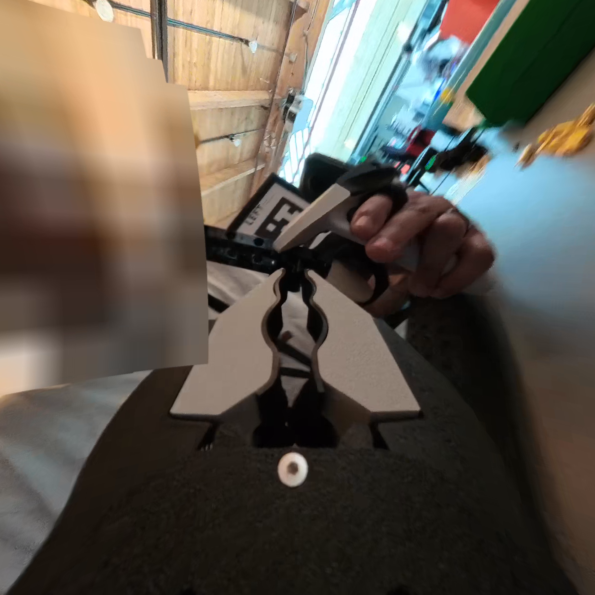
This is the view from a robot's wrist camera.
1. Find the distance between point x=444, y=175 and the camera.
66.0 cm
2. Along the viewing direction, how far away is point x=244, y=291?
35.2 cm
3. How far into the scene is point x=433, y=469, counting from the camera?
5.3 cm
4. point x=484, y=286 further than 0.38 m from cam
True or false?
False
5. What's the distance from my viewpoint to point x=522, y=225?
24.3 cm
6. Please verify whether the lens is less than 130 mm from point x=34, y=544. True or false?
False
